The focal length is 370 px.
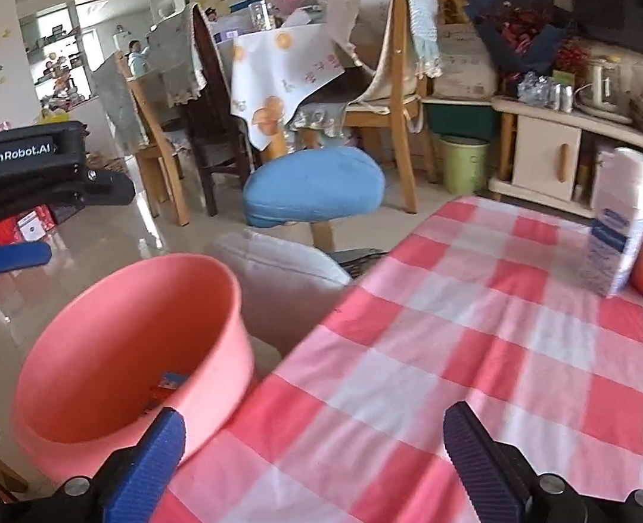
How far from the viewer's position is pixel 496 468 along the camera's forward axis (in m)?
0.071

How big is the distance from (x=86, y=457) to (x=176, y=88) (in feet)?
4.517

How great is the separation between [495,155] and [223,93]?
1.070m

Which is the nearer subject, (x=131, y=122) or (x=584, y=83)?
(x=584, y=83)

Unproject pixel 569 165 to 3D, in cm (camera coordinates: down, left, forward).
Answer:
(-37.6, -88.4, 106.3)

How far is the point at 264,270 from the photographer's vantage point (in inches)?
14.91

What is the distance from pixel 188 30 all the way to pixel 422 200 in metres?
1.121

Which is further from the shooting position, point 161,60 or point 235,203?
point 235,203

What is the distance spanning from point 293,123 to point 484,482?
1.458 meters

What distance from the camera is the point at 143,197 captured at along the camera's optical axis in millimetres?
2273

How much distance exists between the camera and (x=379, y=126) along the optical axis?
4.163 ft

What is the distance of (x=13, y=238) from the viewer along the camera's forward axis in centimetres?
199.8

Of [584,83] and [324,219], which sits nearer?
[324,219]

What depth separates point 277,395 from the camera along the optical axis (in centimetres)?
23.8

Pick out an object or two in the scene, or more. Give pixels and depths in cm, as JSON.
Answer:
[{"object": "table", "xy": [528, 399], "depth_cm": 20.2}, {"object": "carton", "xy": [617, 220], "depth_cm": 23.6}]

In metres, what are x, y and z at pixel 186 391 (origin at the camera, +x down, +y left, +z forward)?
(0.071, 0.076, 0.183)

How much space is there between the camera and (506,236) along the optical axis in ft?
1.222

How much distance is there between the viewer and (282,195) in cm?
63.1
